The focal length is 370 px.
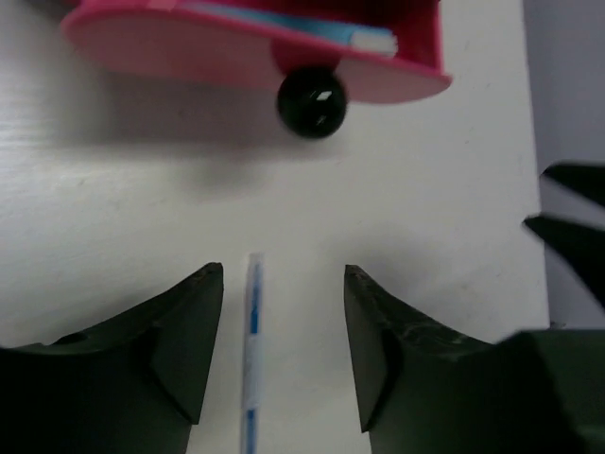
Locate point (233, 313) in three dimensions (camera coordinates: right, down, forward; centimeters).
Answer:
(-4.0, 5.3, 23.9)

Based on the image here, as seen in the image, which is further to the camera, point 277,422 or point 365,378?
point 277,422

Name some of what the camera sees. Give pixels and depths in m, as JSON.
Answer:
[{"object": "pulled-out bottom drawer", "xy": [189, 57], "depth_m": 0.132}]

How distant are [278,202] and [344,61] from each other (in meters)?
0.13

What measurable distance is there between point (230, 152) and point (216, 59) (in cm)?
10.4

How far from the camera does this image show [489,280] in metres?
0.45

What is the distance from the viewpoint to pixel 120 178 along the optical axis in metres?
0.20

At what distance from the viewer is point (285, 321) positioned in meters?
0.26

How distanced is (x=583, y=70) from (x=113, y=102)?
60.1cm

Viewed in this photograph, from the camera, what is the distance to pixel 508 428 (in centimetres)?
4.0

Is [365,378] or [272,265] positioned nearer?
[365,378]

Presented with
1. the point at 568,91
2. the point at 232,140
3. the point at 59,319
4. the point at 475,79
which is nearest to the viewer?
the point at 59,319

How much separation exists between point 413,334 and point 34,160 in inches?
7.32

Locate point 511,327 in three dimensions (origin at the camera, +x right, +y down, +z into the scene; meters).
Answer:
(0.288, 0.129, 0.489)

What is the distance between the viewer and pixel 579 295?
0.57 m

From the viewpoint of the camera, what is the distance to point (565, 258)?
174 millimetres

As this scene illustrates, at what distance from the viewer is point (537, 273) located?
1.769 feet

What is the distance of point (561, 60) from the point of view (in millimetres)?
519
